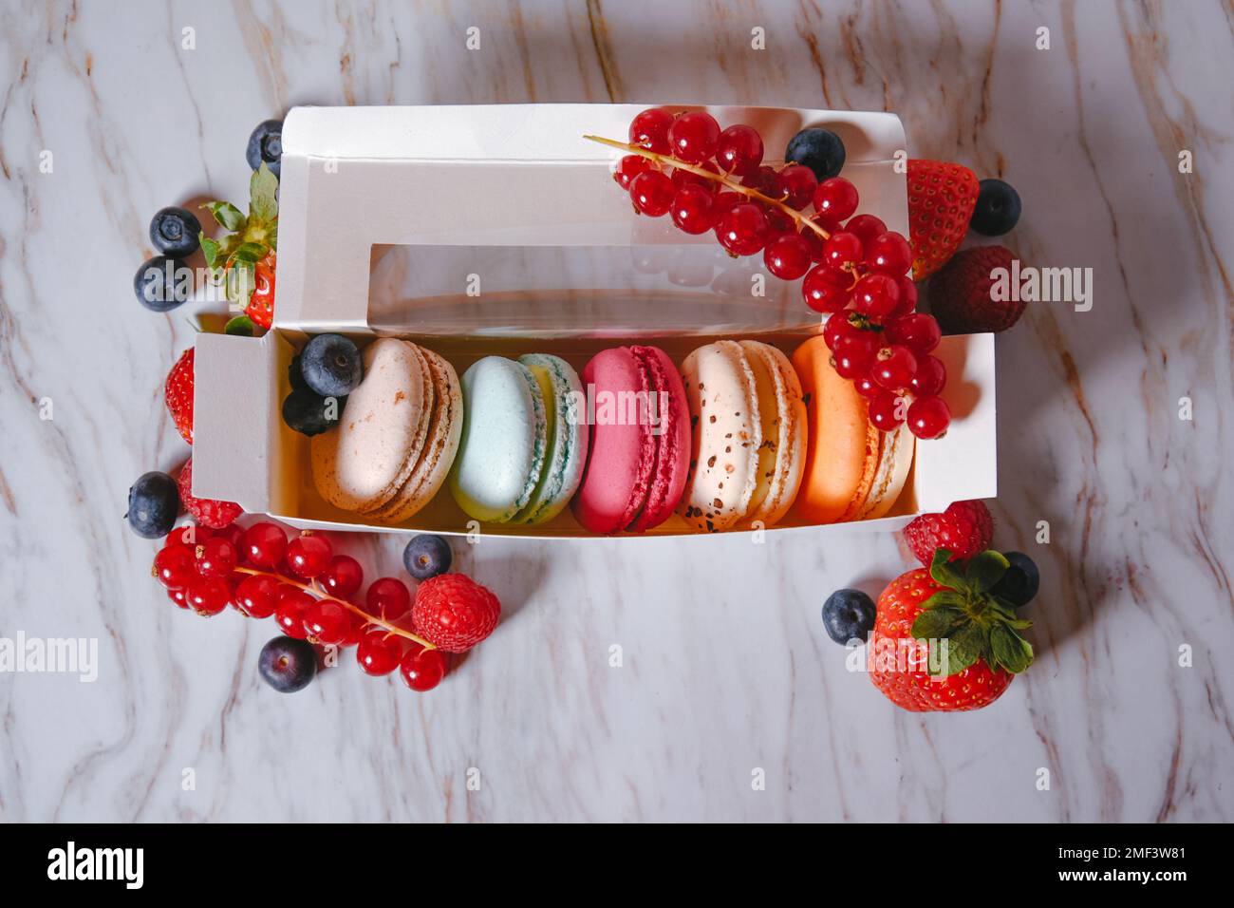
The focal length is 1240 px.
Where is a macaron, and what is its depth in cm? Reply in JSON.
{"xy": [743, 435], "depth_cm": 29.7}
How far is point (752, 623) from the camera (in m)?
0.341
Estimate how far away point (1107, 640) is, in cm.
34.3
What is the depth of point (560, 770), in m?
0.339
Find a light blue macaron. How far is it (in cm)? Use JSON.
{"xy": [558, 438], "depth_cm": 30.3}
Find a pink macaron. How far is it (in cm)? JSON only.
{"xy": [633, 440], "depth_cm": 29.8}
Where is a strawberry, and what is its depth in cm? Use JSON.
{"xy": [247, 247], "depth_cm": 31.5}
